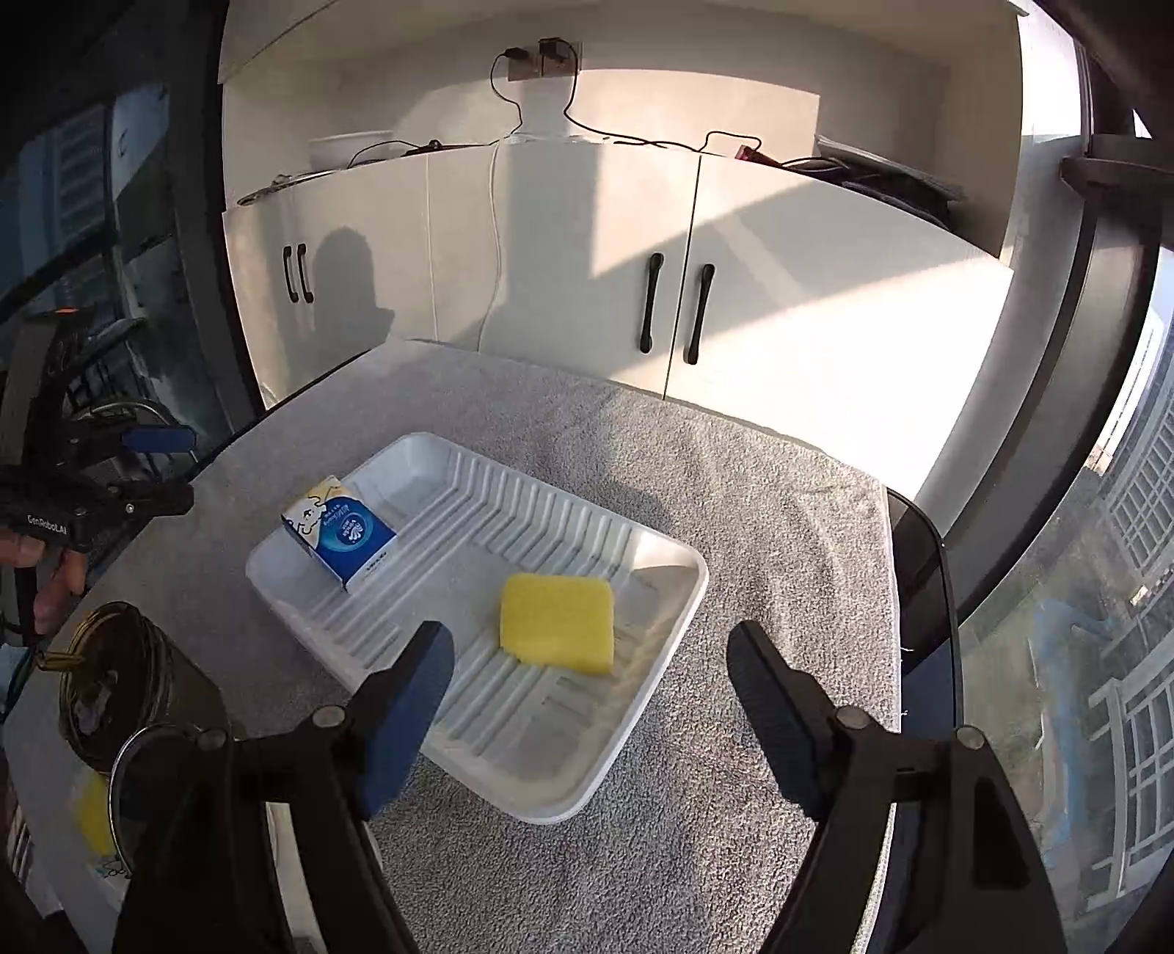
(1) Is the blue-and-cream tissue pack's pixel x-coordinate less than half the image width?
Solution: Yes.
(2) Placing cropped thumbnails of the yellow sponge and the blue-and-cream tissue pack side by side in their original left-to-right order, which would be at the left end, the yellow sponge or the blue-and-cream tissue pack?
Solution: The blue-and-cream tissue pack.
